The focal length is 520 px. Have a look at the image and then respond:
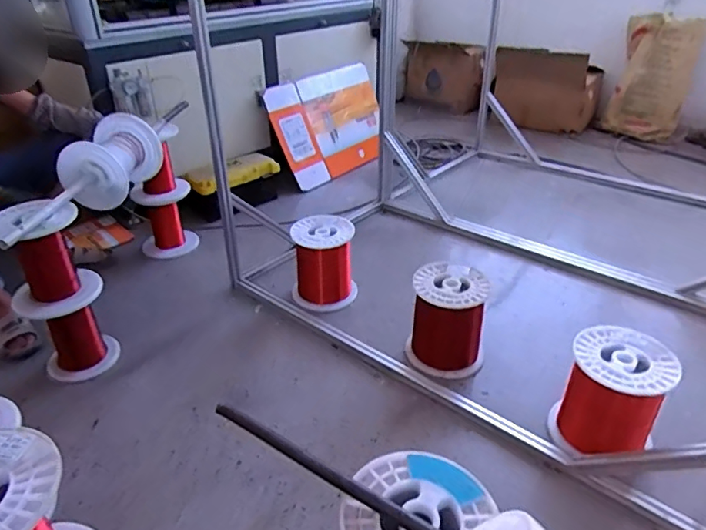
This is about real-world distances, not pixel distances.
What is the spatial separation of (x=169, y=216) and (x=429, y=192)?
1.06m

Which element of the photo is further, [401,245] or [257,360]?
[401,245]

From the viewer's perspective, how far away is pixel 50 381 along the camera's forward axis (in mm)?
1350

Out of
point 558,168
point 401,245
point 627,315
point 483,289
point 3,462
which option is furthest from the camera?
point 558,168

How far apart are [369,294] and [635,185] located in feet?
4.78

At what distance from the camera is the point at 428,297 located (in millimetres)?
1297

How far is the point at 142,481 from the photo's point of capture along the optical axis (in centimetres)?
111.4

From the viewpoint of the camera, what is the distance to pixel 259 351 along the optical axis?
1482 millimetres

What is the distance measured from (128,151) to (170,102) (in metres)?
0.57

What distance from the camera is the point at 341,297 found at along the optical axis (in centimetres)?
163.7

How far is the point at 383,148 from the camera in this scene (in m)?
2.12

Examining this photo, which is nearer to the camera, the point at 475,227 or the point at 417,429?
the point at 417,429

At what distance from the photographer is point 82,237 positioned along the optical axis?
201.7 centimetres

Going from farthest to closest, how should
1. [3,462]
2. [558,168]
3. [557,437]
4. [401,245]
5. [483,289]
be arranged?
[558,168] > [401,245] > [483,289] > [557,437] > [3,462]

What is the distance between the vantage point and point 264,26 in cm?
218.8

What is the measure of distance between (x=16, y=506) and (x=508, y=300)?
1.39 metres

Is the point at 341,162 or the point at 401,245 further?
the point at 341,162

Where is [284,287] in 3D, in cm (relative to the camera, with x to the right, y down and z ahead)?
(-23.0, 7.6, 171.6)

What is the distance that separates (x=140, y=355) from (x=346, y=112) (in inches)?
65.31

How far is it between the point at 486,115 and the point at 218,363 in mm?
1890

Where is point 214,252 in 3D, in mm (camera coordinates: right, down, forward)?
(-499, -46, 1831)

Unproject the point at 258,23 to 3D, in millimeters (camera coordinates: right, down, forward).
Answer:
(-400, -1015, 2155)

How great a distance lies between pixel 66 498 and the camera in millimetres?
1038
